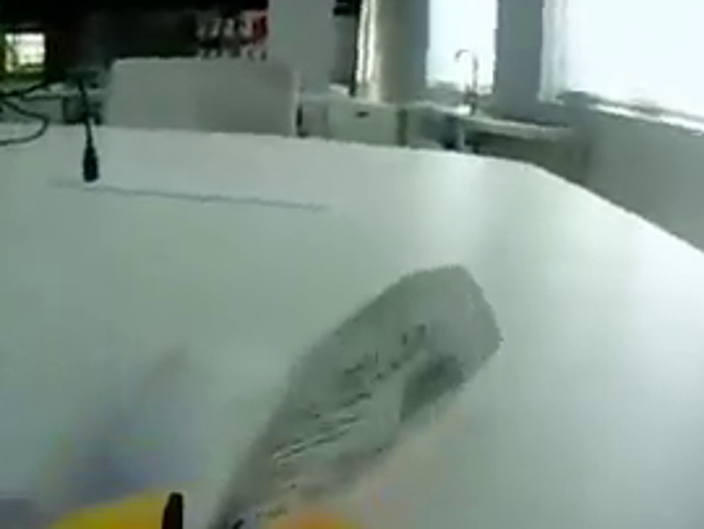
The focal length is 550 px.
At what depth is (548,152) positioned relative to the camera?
1.80 m

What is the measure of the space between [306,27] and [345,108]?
88.52 inches

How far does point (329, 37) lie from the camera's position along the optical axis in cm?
498.2

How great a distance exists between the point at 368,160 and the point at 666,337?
1.983 ft

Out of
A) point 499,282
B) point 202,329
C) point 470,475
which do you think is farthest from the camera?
point 499,282

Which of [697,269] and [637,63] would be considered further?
[637,63]

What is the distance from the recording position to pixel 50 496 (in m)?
0.14

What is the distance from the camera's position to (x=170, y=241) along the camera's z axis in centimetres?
38.1

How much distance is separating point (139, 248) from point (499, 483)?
0.28 metres

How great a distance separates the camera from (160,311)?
27.2cm

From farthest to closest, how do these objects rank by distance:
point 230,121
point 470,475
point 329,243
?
point 230,121
point 329,243
point 470,475

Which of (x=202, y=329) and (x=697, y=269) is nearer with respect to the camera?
(x=202, y=329)

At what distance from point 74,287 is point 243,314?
0.327 ft

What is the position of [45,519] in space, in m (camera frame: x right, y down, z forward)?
(-0.083, 0.076, 0.129)

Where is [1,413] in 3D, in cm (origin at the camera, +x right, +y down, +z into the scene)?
(-12.5, 5.7, 16.8)

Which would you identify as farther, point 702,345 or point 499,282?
point 499,282

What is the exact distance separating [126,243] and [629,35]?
1651 mm

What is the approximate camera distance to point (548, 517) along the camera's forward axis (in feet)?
0.54

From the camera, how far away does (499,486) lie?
0.18 meters

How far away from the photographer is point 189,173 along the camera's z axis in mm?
617

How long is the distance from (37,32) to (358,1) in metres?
3.13

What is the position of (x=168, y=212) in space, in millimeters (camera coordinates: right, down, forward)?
(-158, -45, 457)

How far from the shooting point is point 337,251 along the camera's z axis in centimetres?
40.4
